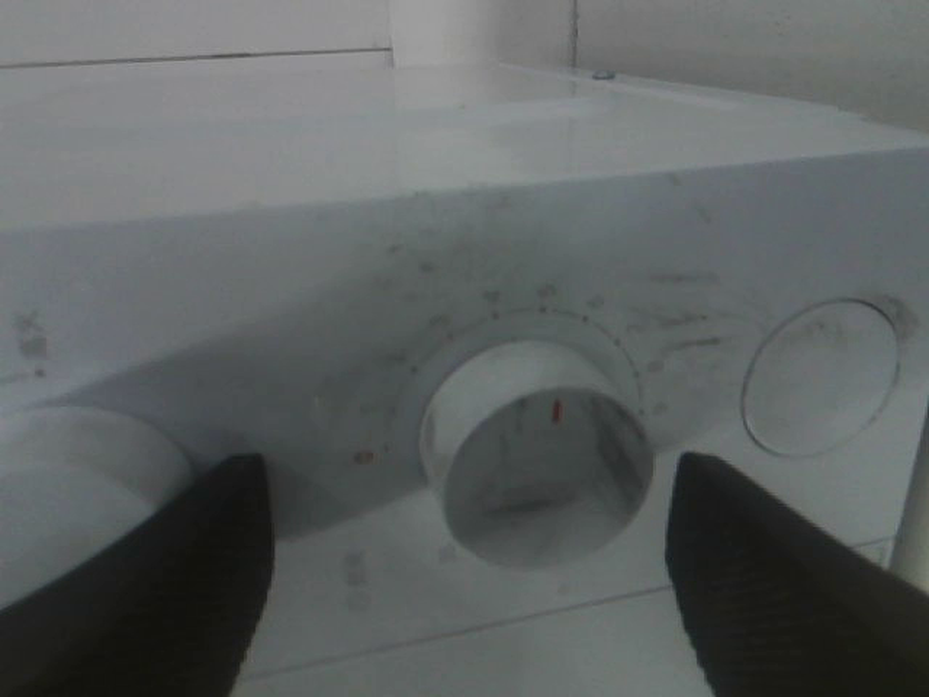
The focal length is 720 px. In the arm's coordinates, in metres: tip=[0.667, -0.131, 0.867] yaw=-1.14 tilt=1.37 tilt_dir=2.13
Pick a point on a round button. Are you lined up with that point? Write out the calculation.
Round button: pixel (820, 378)
Spot straight below the gripper: (489, 505)
Error right in the picture ~ -0.014 m (measured parallel to the ground, though from here the point appears right of the landing spot)
Error up in the picture ~ 0.008 m
Picture right, in the arm's axes = (cos(yaw), sin(yaw)) = (cos(-1.14), sin(-1.14)) = (0.418, -0.909)
Picture up, in the arm's axes = (-sin(yaw), cos(yaw)) = (0.909, 0.418)
Move = error right * picture right + error up * picture up = -0.014 * (0.418, -0.909) + 0.008 * (0.909, 0.418) = (0.001, 0.016) m
Goal = tip + move = (0.667, -0.131) + (0.001, 0.016) = (0.668, -0.115) m
Length of the move = sqrt(0.001**2 + 0.016**2) = 0.016 m
Lined up (within 0.02 m)? 0.016 < 0.02, so yes
